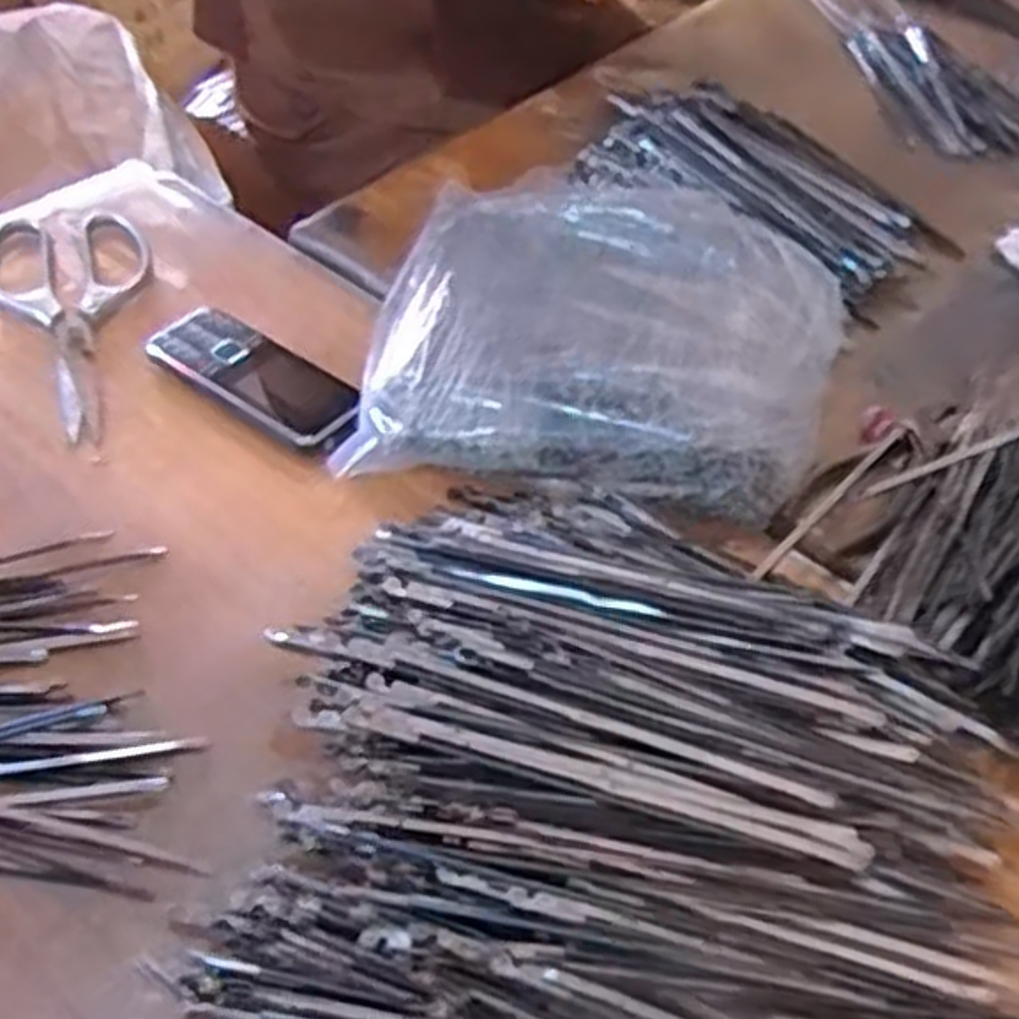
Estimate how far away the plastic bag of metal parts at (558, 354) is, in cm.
61.6
